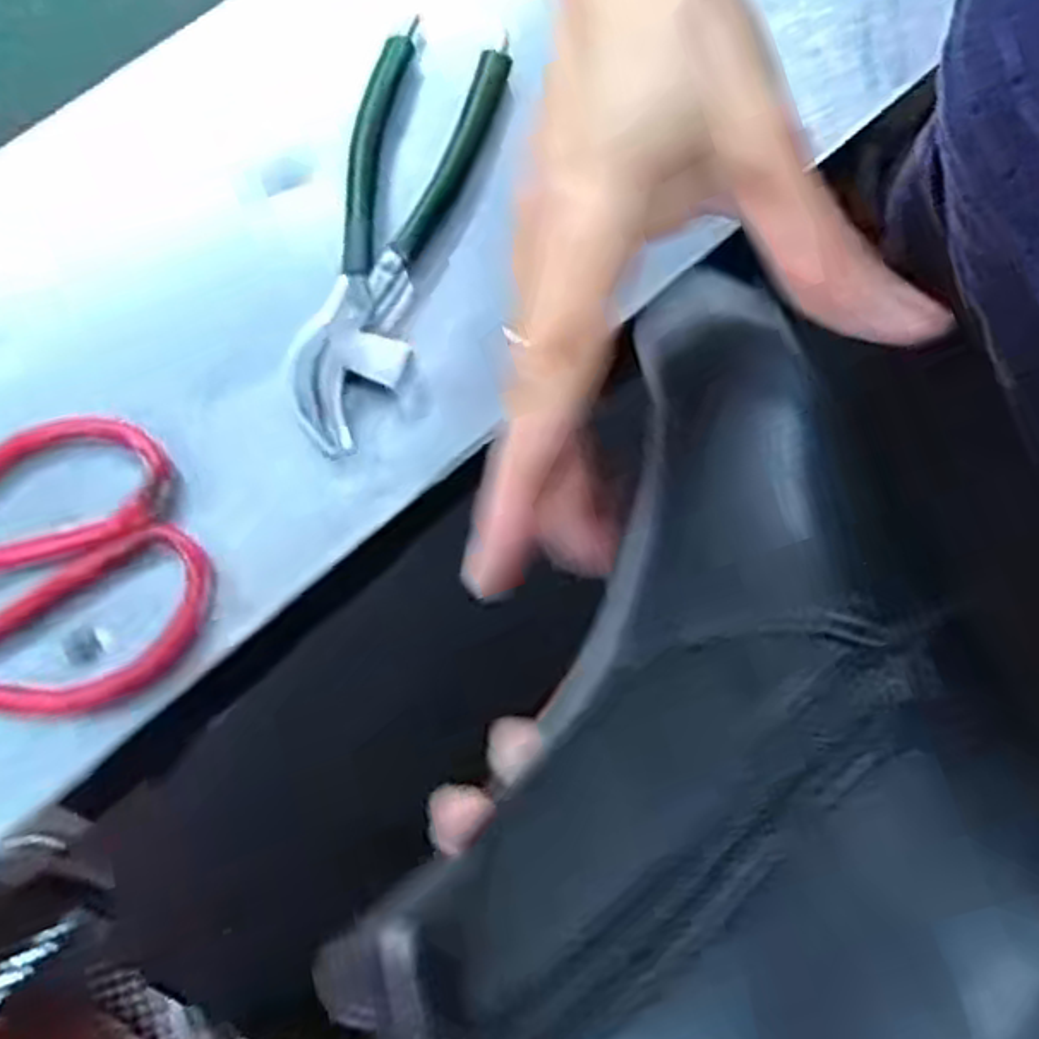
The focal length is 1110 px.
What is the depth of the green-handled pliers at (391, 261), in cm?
45.1
